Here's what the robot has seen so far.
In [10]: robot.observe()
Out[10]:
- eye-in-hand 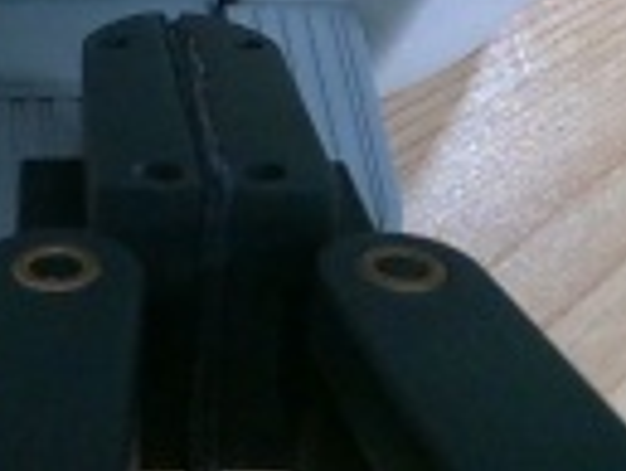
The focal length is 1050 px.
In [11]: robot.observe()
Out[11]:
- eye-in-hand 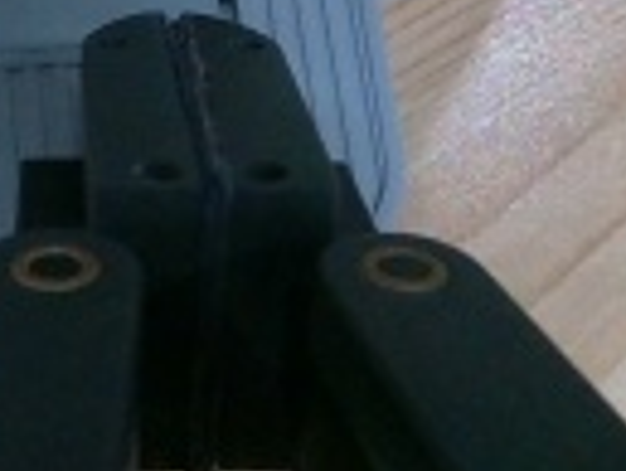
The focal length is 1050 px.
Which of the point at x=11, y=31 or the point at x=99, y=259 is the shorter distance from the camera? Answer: The point at x=99, y=259.
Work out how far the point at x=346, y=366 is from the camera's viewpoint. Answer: 0.074 meters.
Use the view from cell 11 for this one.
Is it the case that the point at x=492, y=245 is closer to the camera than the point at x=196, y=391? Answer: No.
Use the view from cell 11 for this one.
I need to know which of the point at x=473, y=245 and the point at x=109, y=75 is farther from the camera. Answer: The point at x=473, y=245.
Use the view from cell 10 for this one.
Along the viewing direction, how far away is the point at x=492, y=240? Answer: 0.151 meters.
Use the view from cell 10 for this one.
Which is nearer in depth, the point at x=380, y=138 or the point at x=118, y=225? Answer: The point at x=118, y=225.
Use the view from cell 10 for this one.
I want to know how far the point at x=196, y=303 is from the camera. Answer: 0.084 meters.
